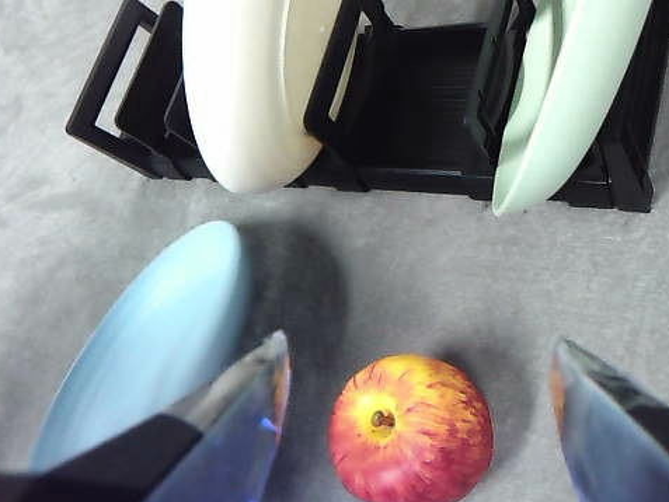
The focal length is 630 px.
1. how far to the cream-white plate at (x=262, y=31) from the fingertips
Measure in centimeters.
20.1
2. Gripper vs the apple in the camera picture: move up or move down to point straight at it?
down
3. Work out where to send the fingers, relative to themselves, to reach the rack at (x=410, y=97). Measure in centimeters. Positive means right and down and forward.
(-0.6, -0.5, 31.0)
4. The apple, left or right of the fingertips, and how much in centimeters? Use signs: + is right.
-0.4
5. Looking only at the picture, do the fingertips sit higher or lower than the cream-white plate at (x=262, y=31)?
lower
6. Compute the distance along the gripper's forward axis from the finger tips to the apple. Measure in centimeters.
10.5
